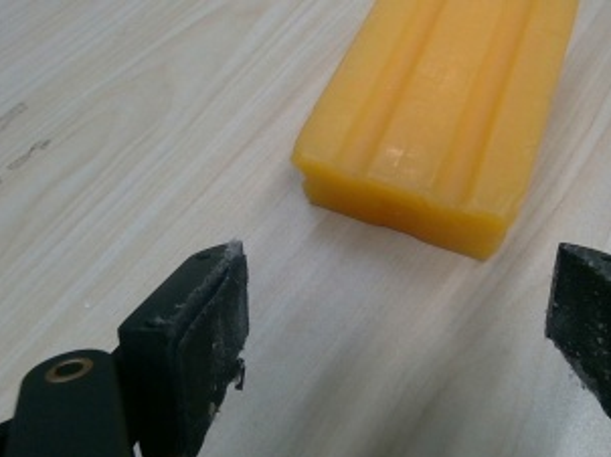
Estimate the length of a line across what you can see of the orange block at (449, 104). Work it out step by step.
True size ≈ 6.9 cm
Endpoints: (338, 67), (542, 135)
Apparent size = √((542 − 338)² + (135 − 67)²) = 215 px
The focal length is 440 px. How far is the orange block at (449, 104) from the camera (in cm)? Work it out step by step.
Distance = focal length × true size / apparent size = 440 × 6.9 / 215 = 14.1 cm
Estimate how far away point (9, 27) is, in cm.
21.6
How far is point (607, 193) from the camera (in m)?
0.158
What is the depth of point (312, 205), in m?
0.163
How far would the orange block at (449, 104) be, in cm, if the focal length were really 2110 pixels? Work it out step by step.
Distance = focal length × true size / apparent size = 2110 × 6.9 / 215 = 67.7 cm
